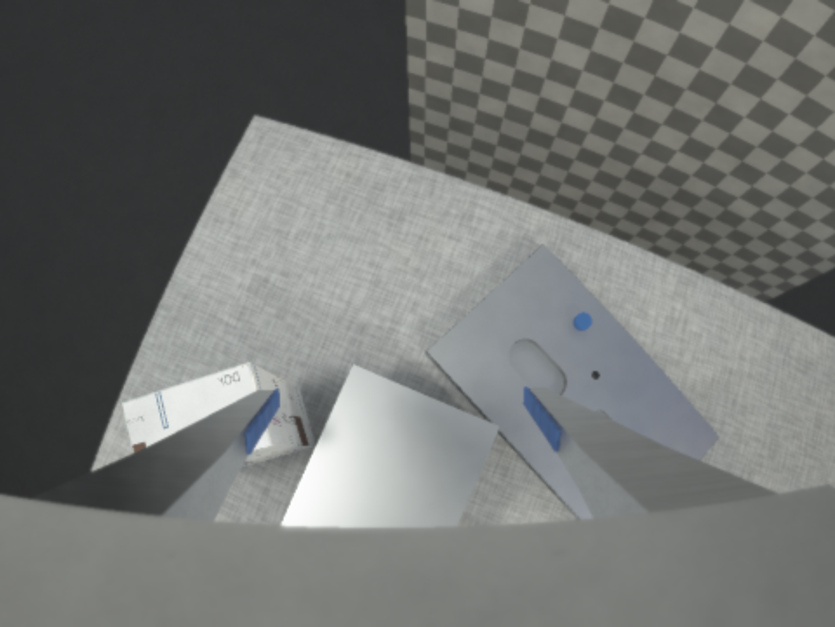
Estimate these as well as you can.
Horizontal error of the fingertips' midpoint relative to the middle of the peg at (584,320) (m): 0.11 m
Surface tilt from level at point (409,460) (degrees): 0 deg
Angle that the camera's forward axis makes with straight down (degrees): 13 deg
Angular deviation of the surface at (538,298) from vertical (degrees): 90 deg
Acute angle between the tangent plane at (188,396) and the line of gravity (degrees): 90 deg
